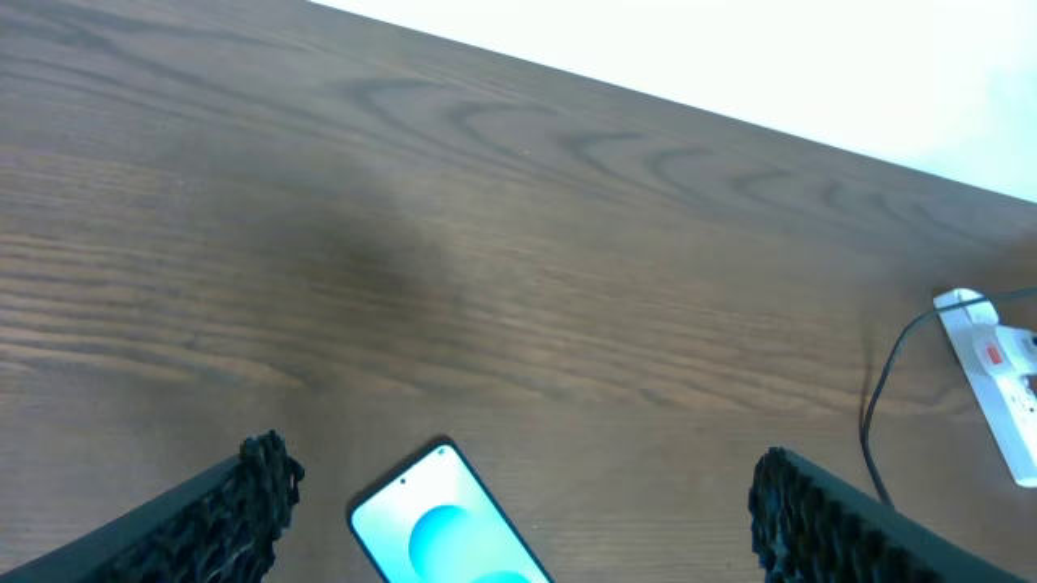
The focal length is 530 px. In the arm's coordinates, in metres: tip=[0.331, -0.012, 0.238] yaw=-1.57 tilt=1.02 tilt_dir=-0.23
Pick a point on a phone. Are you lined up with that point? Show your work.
Phone: pixel (430, 525)
Spot straight below the gripper: (370, 552)
Gap right in the image ≈ 0.032 m
Gap up in the image ≈ 0.015 m
Image right, in the arm's axes = (cos(yaw), sin(yaw)) = (cos(-1.57), sin(-1.57)) = (0.001, -1.000)
Image up, in the arm's axes = (-sin(yaw), cos(yaw)) = (1.000, 0.001)
Move = gap right · image right + gap up · image up = 0.032 · (0.001, -1.000) + 0.015 · (1.000, 0.001) = (0.015, -0.032) m
New position = tip + move = (0.331, -0.012) + (0.015, -0.032) = (0.346, -0.044) m
Length of the move = √(0.015² + (-0.032)²) = 0.035 m
Lined up (within 0.02 m)? 0.035 ≥ 0.02, so no
